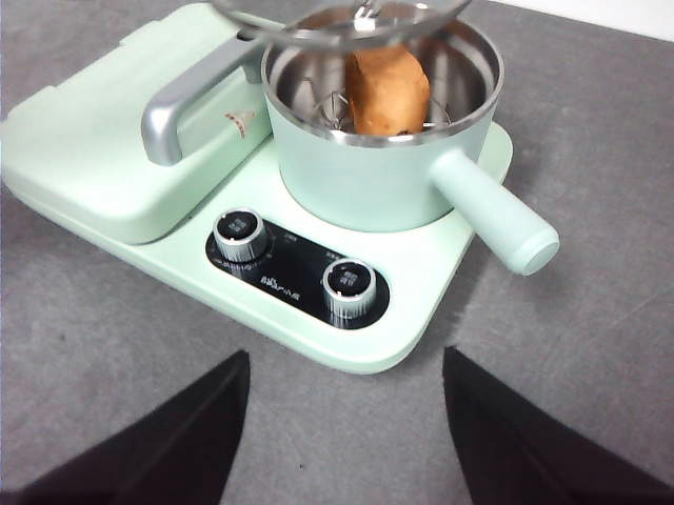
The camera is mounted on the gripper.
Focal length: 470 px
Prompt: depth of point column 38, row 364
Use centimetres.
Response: About 33.7 centimeters.

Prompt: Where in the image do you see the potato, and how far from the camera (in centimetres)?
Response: column 388, row 92, 30.3 centimeters

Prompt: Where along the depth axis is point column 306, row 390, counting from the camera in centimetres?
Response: About 32.2 centimeters.

